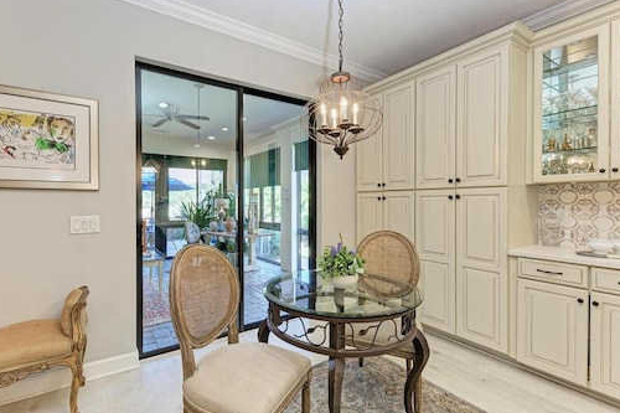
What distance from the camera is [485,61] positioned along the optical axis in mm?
2623

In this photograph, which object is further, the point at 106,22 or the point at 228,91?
the point at 228,91

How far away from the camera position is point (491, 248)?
264cm

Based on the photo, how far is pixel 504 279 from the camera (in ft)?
8.42

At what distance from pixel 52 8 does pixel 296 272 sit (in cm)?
244

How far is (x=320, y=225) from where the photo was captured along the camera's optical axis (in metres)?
3.55

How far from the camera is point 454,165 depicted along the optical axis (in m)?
2.86

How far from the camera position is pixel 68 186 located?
204cm

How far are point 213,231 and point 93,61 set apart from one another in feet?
5.31

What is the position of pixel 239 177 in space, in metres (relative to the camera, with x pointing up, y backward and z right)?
(0.27, -3.00, -0.68)

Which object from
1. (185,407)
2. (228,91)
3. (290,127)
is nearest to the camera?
(185,407)

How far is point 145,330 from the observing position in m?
2.65

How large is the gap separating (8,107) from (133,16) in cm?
108

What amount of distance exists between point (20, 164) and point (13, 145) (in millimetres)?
121

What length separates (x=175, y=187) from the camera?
270 cm

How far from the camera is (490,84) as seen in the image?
2.60m

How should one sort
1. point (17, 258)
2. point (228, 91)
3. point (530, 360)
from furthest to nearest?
point (228, 91)
point (530, 360)
point (17, 258)

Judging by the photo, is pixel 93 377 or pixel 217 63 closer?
pixel 93 377

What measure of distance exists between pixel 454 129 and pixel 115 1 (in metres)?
2.87

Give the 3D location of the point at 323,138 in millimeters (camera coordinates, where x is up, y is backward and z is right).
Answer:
(486, -2263, 84)

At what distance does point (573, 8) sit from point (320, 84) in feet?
6.91

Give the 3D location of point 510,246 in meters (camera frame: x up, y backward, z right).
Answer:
(-0.30, -2.58, 1.53)

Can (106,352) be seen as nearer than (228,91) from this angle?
Yes
